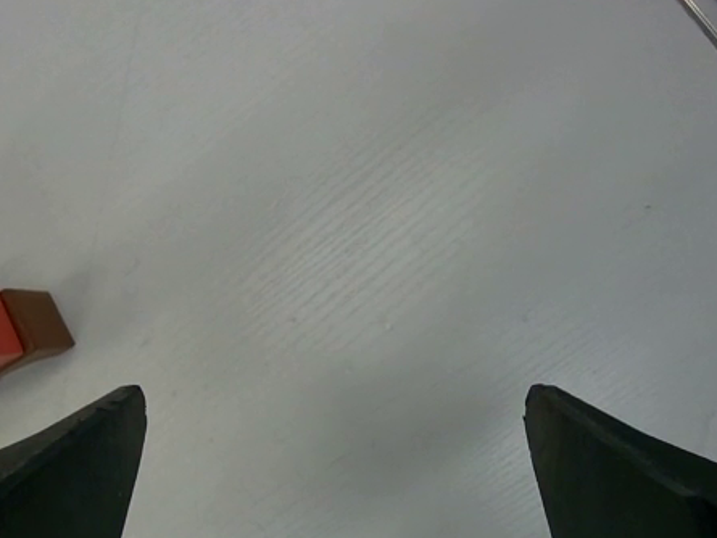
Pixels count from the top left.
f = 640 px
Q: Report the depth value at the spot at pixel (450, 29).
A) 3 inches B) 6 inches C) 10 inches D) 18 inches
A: C
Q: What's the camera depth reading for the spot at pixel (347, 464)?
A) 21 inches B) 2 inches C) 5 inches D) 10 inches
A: D
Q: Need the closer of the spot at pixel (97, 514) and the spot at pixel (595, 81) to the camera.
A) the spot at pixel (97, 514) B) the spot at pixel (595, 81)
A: A
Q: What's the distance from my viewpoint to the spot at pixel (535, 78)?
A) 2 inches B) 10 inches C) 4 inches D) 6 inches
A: B
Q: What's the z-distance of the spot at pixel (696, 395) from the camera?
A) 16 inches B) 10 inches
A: B
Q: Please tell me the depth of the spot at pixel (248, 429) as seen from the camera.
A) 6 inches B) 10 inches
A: B
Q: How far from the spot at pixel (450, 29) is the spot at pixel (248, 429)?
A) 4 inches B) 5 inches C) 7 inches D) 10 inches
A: C
